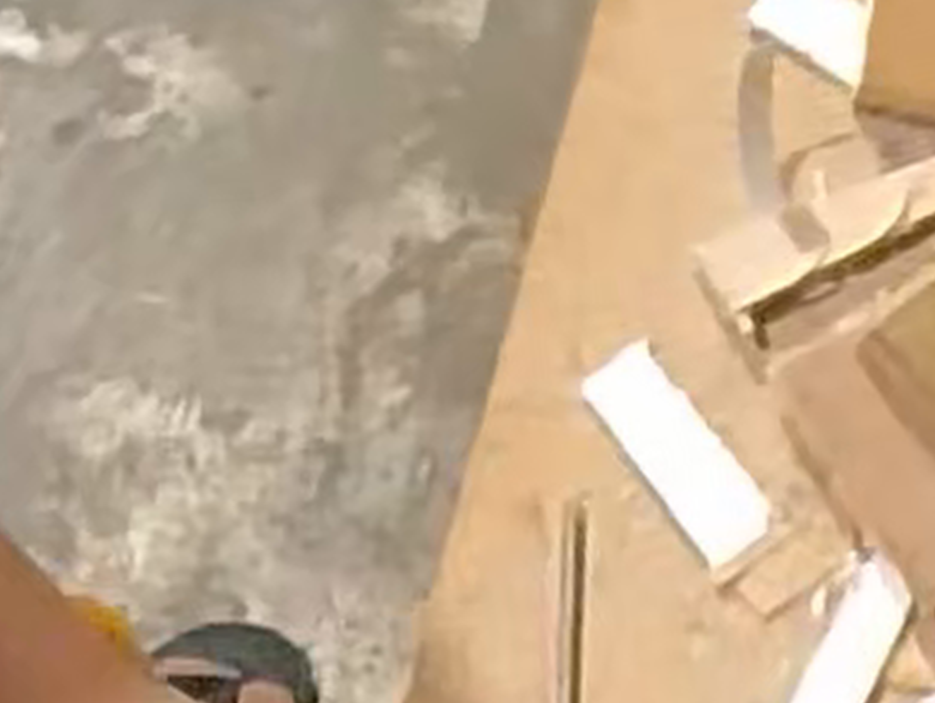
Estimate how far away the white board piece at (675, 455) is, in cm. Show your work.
Edge pixels: (604, 362), (751, 549)
Real size ~ 6.6 cm
Size in pixels = sqrt((751 - 604)**2 + (549 - 362)**2) = 238 px
Focal length ~ 1870 px
Depth = focal length * real size / size in pixels = 1870 * 6.6 / 238 = 51.9 cm
